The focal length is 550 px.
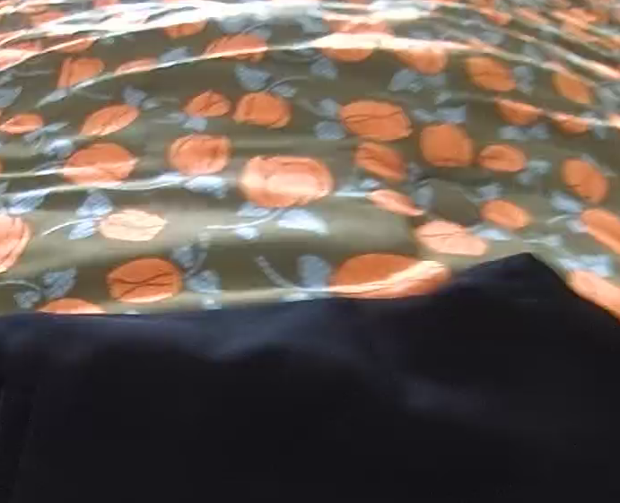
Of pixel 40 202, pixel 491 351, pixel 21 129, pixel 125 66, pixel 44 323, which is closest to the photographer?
pixel 44 323

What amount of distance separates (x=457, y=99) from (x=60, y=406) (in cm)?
31.9

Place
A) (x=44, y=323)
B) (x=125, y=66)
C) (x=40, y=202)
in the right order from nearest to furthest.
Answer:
(x=44, y=323) → (x=40, y=202) → (x=125, y=66)

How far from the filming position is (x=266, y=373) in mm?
170

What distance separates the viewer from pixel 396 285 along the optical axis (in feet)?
0.771

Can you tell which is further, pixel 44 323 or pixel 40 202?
pixel 40 202

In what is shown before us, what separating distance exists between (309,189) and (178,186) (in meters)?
0.065

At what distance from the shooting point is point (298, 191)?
27.6 centimetres

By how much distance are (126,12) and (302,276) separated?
1.118 ft

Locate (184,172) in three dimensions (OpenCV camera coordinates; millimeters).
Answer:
(-63, -42, 283)

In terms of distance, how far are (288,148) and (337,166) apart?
2.9 centimetres

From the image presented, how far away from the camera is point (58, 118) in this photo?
0.320m

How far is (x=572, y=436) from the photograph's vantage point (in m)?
0.183

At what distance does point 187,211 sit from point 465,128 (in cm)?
19.4

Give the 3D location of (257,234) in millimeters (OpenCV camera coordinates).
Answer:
(-23, -8, 246)

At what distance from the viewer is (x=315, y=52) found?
0.371 metres

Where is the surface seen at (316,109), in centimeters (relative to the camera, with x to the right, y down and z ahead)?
(0.7, -8.8, 33.5)

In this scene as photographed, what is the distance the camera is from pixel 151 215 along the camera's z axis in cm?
25.4

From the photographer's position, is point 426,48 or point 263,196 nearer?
point 263,196

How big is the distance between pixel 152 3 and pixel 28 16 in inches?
4.96

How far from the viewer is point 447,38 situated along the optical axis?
429mm

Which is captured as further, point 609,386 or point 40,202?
point 40,202

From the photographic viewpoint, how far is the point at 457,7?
20.49 inches
